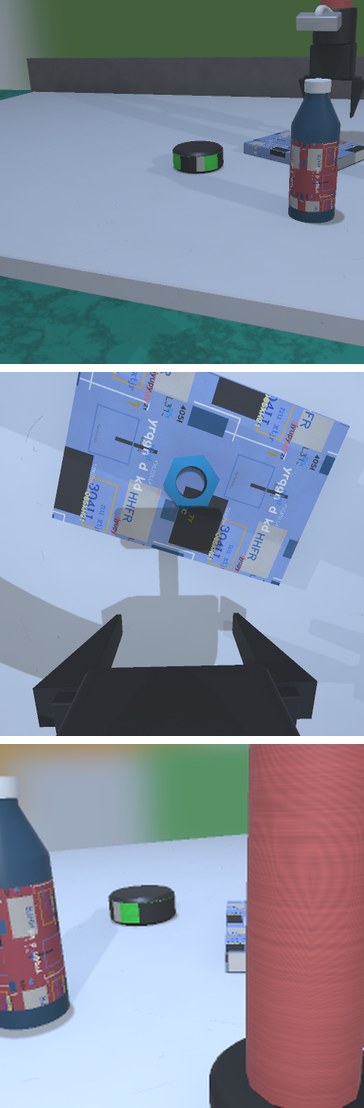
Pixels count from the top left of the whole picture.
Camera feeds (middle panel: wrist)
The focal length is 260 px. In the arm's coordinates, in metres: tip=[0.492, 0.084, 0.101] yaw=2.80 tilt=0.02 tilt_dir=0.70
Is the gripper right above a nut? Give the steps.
Nut: at (209, 481)
Spot straight below the gripper: (178, 591)
Offset right in the picture ≈ 0.021 m
Offset up in the picture ≈ 0.093 m
Picture right, in the arm's axes = (cos(yaw), sin(yaw)) = (cos(2.80), sin(2.80)) = (-0.942, 0.335)
Picture up, in the arm's axes = (-sin(yaw), cos(yaw)) = (-0.335, -0.942)
Move = offset right * picture right + offset up * picture up = 0.021 * (-0.942, 0.335) + 0.093 * (-0.335, -0.942) = (-0.051, -0.081) m
Goal = tip + move = (0.492, 0.084) + (-0.051, -0.081) = (0.441, 0.003) m
Distance to move = sqrt((-0.051)^2 + (-0.081)^2) = 0.096 m
Lined up (within 0.02 m)? 0.096 >= 0.02, so no
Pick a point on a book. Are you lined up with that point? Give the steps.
Book: at (192, 418)
Spot straight below the gripper: (178, 591)
Offset right in the picture ≈ 0.010 m
Offset up in the picture ≈ 0.134 m
Picture right, in the arm's axes = (cos(yaw), sin(yaw)) = (cos(2.80), sin(2.80)) = (-0.942, 0.335)
Picture up, in the arm's axes = (-sin(yaw), cos(yaw)) = (-0.335, -0.942)
Move = offset right * picture right + offset up * picture up = 0.010 * (-0.942, 0.335) + 0.134 * (-0.335, -0.942) = (-0.054, -0.123) m
Goal = tip + move = (0.492, 0.084) + (-0.054, -0.123) = (0.438, -0.039) m
Distance to move = sqrt((-0.054)^2 + (-0.123)^2) = 0.134 m
Lined up (within 0.02 m)? 0.134 >= 0.02, so no
